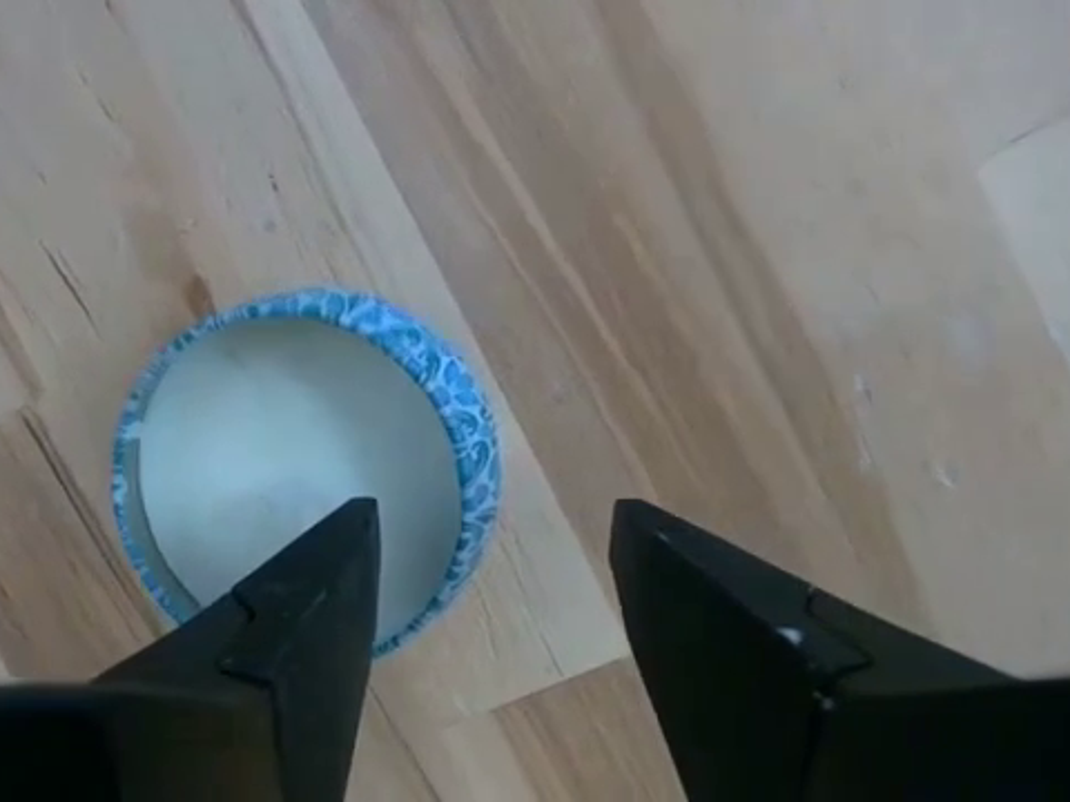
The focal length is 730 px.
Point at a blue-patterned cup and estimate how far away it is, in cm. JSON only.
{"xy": [308, 404], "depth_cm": 11.0}
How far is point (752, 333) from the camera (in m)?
0.130
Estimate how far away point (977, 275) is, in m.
0.122
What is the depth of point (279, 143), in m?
0.141
